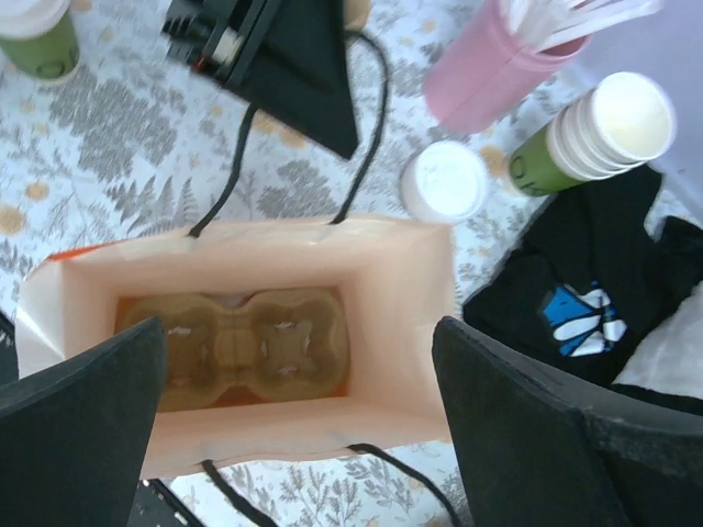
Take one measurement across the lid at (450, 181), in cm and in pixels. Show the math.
True span ≈ 9.8 cm
Edge pixels: (401, 181), (488, 181)
Span in pixels = 488 - 401 = 87 px
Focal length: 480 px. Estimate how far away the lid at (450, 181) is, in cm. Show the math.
Depth = focal length · true span / span in pixels = 480 · 9.8 / 87 = 54.1 cm
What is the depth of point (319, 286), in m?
0.47
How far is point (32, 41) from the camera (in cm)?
42.0
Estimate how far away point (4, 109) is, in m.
0.49
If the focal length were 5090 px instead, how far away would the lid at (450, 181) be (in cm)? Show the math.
Depth = focal length · true span / span in pixels = 5090 · 9.8 / 87 = 573.4 cm
